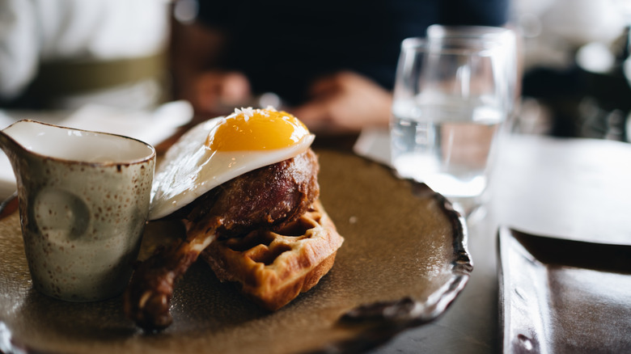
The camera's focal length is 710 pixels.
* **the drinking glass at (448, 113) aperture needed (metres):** 0.078
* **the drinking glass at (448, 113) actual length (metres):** 0.109
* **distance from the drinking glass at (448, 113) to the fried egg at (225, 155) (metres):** 0.201
